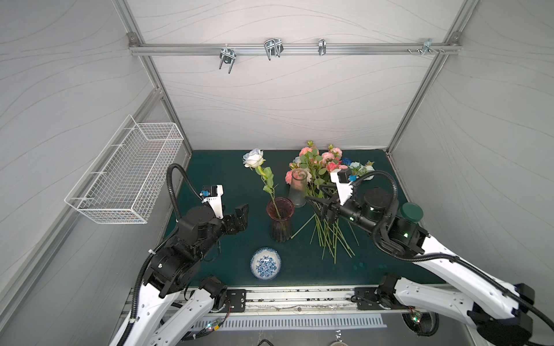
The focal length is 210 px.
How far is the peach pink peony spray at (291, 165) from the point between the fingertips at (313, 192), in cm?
44.5
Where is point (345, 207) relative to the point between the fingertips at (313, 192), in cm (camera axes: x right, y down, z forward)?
7.3, 3.2, -8.3
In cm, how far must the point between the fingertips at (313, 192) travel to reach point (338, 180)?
11.5
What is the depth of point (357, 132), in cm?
120.0
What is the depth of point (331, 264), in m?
0.84
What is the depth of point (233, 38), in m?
0.81
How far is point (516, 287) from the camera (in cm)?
41.7
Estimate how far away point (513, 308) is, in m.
0.40
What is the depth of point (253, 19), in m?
0.78
